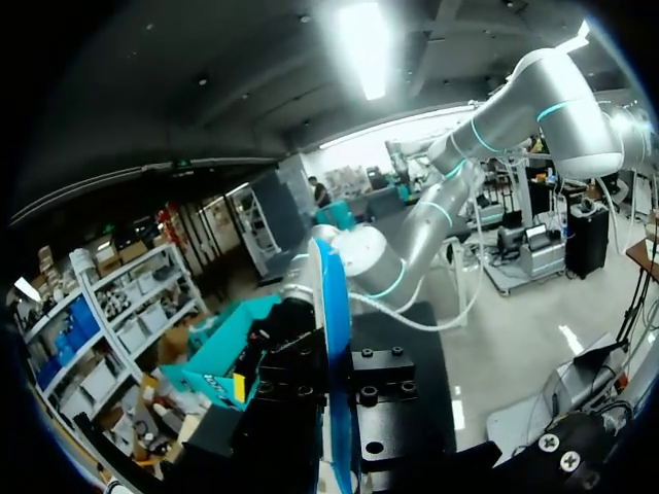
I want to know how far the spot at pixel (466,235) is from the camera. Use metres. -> Close to 1.077 metres.
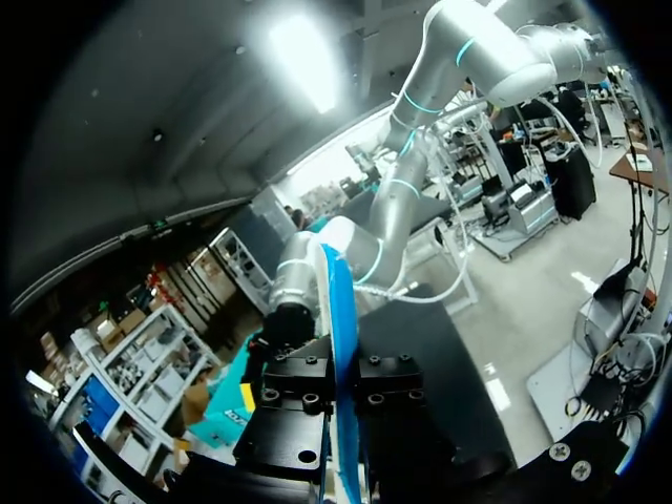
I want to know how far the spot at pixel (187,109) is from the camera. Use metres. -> Close to 1.654 metres.
